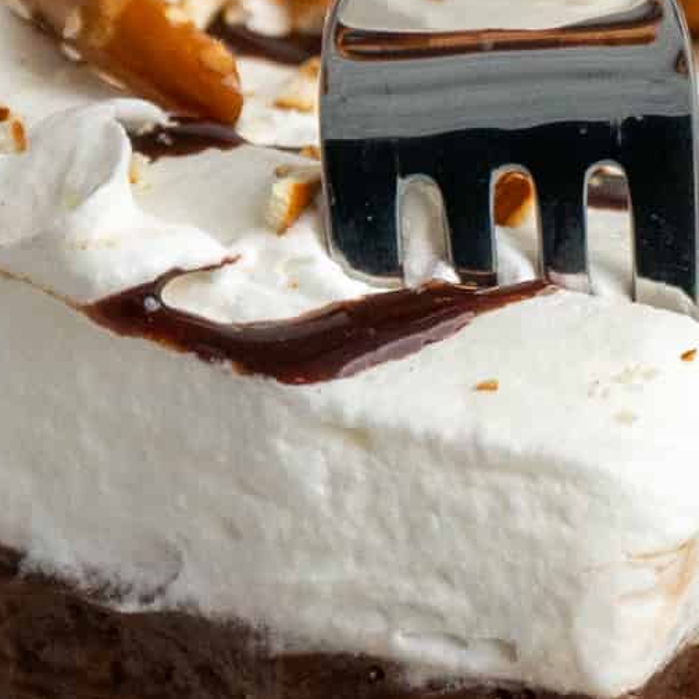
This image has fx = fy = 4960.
1. Determine whether the fork tine at (x=664, y=200) is located at a distance greater than 480 millimetres from the camera. True or false?
false
2. Say the depth of the spot at (x=505, y=241). I need it in millimeters. Tell me briefly.
Maybe 330 millimetres.
3. Judge whether the chocolate drizzle at (x=307, y=334) lies more than 500 millimetres away from the camera. True or false?
false
4. Where along the depth axis is the broken pretzel piece at (x=114, y=11), counting from the camera, in millimeters? Tell me briefly.
344 millimetres from the camera.
5. Let me know the depth of the spot at (x=613, y=241). I need it in millimeters. Tell me briefly.
331 millimetres from the camera.
